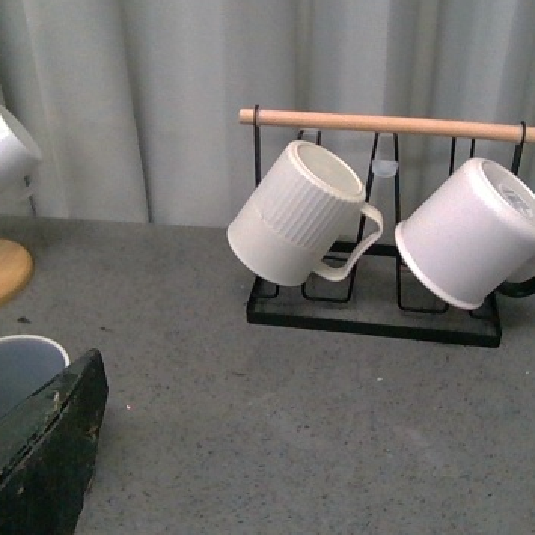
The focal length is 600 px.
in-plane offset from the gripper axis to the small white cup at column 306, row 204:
right by 0.1 inches, then down by 5.6 inches
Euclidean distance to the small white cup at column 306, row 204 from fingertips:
14.2 inches
